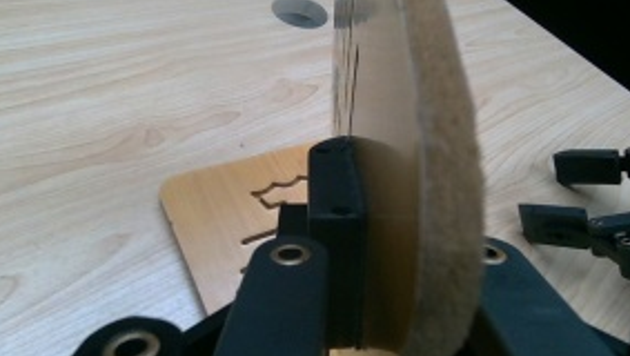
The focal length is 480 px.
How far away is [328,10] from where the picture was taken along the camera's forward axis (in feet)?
1.377

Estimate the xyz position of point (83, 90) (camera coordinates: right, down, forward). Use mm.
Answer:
(-144, -55, 296)

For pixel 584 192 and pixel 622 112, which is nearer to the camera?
pixel 584 192

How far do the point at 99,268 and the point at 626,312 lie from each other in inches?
11.51

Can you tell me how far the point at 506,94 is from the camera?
401 millimetres

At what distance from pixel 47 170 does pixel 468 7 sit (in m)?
0.415

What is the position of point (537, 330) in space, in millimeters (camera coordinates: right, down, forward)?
(27, 18, 60)

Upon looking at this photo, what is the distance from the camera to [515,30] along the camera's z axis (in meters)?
0.480

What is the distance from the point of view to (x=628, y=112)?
431mm

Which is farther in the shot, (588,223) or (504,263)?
(588,223)

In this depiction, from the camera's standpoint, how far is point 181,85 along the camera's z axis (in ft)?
1.047

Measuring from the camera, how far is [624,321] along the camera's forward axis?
282mm

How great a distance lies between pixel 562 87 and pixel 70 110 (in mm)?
397

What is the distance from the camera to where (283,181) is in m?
0.279

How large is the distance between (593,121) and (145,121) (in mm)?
359

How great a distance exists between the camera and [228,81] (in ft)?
1.088

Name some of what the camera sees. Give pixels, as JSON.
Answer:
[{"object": "thin orange-brown board", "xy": [395, 52]}]
